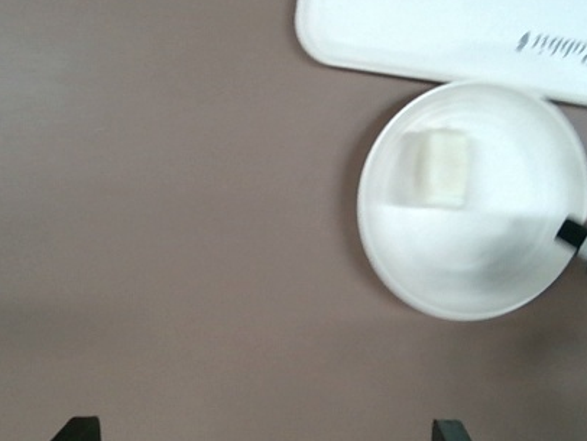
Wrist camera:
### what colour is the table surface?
greyish brown

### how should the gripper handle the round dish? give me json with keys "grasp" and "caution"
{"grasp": "pinch the rim from one side", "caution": "keep it level so the thing inside doesn't slide out"}

### What distance separates the point at 352,3 from the camera?
459 mm

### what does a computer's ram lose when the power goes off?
the data stored in it

### From the camera, how far is the point at 440,152?
444 mm

### Is the plate at 513,249 at less than 260 mm from the camera?
no

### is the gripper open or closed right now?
open

### Judging from the image, how far is the spot at 438,167 from the plate at 513,249?
117 mm

